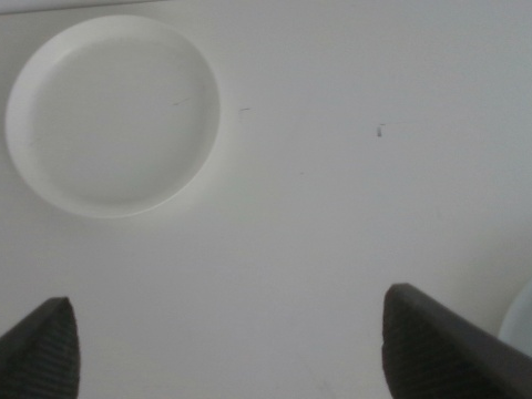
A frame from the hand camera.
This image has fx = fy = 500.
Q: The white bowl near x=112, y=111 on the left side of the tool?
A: Yes
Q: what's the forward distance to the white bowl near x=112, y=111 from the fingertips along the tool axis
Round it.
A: 34 centimeters
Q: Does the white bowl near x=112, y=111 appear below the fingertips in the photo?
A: No
